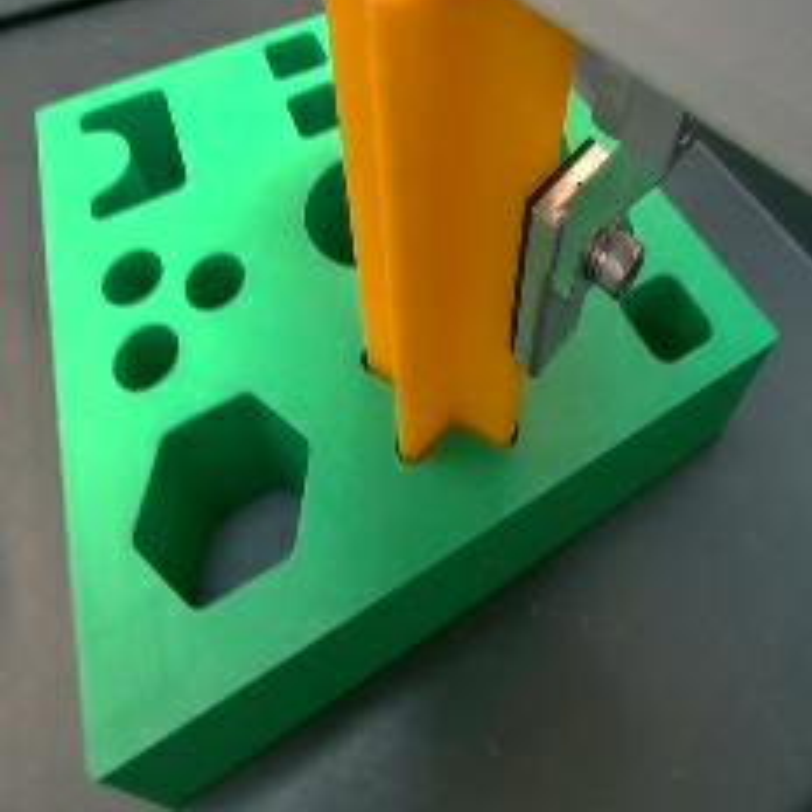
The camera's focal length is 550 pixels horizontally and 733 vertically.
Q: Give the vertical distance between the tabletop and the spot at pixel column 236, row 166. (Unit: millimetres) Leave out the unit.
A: 49
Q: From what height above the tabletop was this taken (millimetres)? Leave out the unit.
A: 200
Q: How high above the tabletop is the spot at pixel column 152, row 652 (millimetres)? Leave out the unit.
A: 50
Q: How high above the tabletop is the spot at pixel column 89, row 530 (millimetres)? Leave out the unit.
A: 50
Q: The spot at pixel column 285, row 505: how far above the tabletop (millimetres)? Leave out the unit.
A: 0
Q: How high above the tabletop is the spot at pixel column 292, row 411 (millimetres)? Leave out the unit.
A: 50
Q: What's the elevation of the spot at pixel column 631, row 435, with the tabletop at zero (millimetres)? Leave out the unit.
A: 49
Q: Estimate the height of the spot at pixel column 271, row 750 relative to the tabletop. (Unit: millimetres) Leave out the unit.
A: 0
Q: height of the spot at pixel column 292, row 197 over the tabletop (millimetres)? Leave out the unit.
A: 49
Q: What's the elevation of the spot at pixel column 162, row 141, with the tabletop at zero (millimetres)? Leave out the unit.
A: 27
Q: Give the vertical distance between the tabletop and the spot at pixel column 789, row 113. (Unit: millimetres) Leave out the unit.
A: 166
